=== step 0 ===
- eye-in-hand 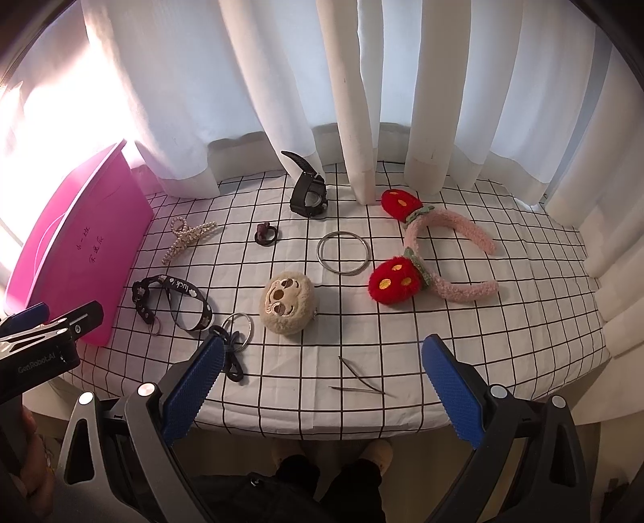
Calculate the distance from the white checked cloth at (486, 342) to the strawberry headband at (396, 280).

15.3 cm

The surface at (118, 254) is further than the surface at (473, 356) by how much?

6.1 cm

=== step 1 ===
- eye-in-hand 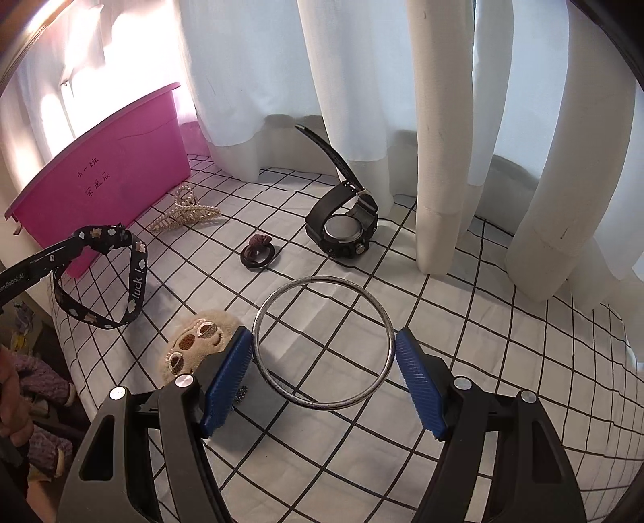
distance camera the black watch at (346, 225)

23.7 cm

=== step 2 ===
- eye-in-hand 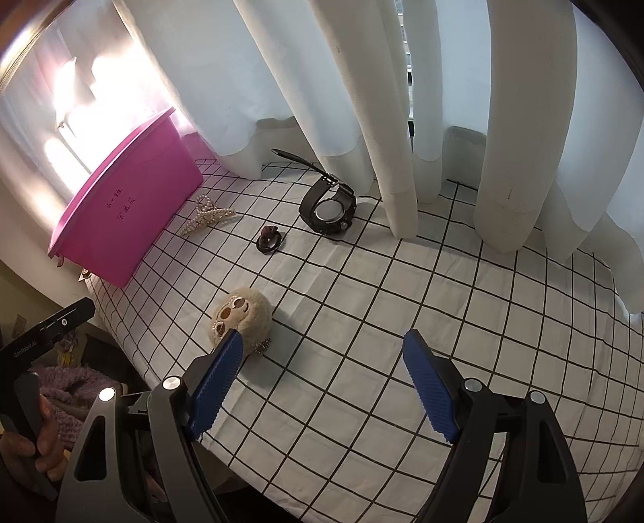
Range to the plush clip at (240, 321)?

22.8 cm

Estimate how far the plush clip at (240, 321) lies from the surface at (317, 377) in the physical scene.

9.2 cm

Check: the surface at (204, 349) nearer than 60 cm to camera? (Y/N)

Y

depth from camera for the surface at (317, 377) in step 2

22.3 cm

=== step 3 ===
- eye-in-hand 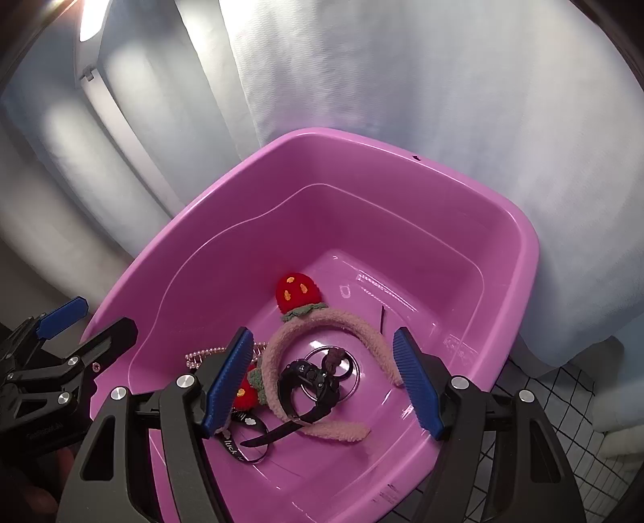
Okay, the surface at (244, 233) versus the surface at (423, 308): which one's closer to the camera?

the surface at (244, 233)

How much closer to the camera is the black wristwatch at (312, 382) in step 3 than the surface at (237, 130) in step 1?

5.0 cm

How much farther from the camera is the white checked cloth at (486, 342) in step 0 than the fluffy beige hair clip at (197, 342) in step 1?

11.7 cm

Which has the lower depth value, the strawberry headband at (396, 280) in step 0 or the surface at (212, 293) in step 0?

the strawberry headband at (396, 280) in step 0

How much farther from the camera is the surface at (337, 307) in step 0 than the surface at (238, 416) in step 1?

15.6 cm

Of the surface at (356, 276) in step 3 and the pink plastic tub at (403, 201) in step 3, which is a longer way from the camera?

the surface at (356, 276) in step 3

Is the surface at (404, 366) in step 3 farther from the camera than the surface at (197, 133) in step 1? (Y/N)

N

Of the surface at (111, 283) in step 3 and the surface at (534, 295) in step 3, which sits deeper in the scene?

the surface at (111, 283) in step 3

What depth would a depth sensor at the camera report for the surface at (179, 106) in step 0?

27.6 cm

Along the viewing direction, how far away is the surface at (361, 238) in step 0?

35.4 cm

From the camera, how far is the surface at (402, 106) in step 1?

21.8 cm

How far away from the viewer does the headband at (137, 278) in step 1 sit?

20.0 cm

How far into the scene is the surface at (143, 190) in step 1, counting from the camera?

31.4 cm

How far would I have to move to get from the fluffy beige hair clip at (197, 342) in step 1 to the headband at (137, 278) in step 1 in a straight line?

12.3 cm

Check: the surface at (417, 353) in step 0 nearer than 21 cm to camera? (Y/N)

N

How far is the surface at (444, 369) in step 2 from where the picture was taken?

7.9 cm

